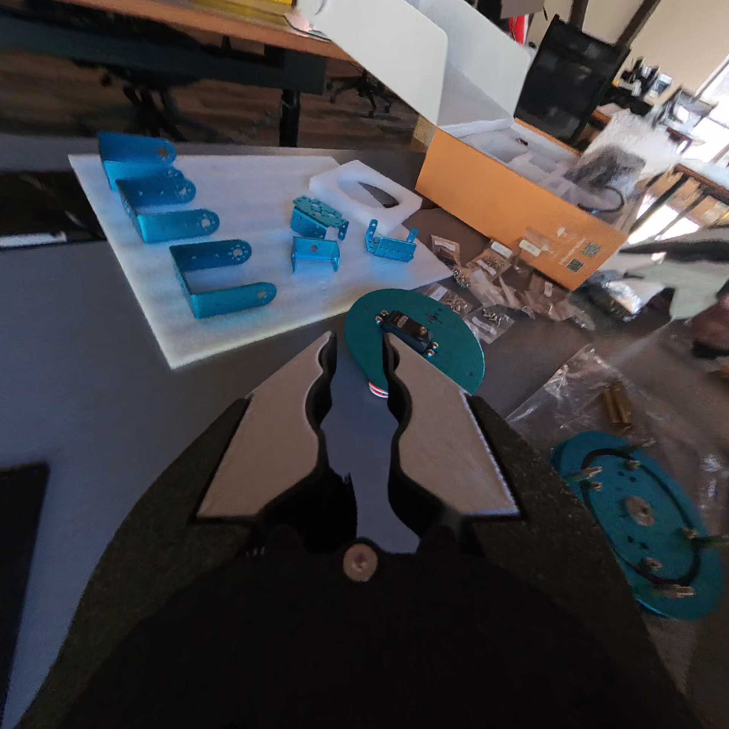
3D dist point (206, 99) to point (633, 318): 288.5 centimeters
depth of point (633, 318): 43.2 centimeters
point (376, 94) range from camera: 314.2 centimeters
